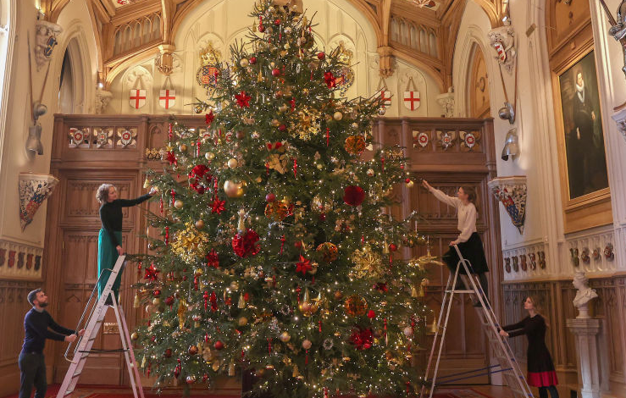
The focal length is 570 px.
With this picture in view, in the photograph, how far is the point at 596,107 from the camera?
22.8 ft

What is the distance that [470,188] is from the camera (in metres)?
9.68

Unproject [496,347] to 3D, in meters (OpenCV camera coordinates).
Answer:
(2.13, 1.73, 6.72)

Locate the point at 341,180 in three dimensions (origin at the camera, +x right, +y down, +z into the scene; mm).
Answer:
(288, -184, 5758)

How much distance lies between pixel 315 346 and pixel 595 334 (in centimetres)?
337

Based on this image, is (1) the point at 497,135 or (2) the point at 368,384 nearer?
(2) the point at 368,384

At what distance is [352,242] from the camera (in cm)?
566

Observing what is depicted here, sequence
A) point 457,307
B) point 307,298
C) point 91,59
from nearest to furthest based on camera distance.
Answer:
point 307,298, point 457,307, point 91,59

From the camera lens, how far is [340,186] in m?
5.78

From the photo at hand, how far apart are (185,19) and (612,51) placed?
9237 mm

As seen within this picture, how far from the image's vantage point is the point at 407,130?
9.59 m

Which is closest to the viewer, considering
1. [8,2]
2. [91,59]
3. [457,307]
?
[8,2]

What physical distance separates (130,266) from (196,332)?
410 centimetres

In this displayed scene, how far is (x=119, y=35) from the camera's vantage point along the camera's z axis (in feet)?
40.6

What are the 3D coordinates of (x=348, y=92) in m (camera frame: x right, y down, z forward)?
(0.78, -2.34, 12.60)

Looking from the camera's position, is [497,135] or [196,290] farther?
[497,135]

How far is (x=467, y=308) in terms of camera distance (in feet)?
30.6

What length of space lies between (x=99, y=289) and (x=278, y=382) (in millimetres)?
2132

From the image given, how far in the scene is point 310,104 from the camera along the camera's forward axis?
5.95 m

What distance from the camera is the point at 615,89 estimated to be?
20.3ft

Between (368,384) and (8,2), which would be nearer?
(368,384)

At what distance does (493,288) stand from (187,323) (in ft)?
18.0

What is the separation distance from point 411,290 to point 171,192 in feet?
9.67
